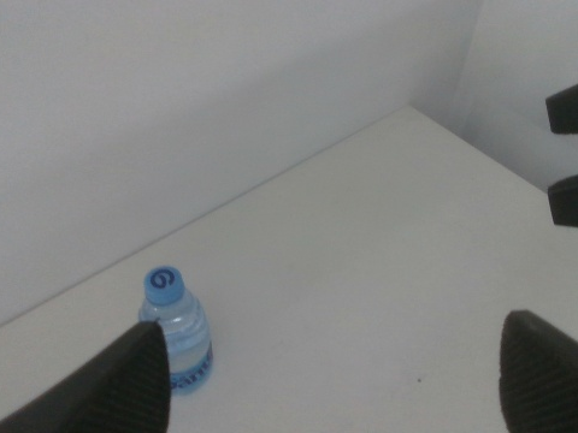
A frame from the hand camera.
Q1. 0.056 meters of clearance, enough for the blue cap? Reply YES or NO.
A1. YES

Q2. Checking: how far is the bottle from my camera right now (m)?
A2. 0.472 meters

